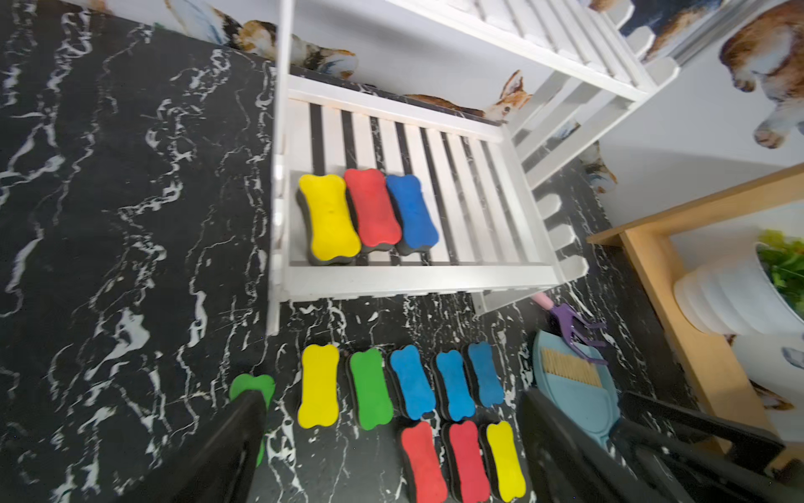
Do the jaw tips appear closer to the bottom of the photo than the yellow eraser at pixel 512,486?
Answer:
No.
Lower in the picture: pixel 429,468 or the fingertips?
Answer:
Pixel 429,468.
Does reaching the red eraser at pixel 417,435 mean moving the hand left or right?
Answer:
Right.
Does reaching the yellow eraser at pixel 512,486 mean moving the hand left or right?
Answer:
Right.
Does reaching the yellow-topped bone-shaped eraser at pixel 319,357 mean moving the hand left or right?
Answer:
Left.
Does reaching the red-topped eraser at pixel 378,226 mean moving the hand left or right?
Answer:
Left.
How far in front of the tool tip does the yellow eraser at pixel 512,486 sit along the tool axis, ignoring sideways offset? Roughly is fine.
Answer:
Roughly 11 cm.
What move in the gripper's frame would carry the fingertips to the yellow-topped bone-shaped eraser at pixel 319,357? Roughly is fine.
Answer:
Left by 8 cm, down by 15 cm and forward by 15 cm.
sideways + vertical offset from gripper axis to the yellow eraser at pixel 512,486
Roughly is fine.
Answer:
Right by 14 cm and down by 29 cm.
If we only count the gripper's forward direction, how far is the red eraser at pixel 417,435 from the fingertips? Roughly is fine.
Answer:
Roughly 12 cm.
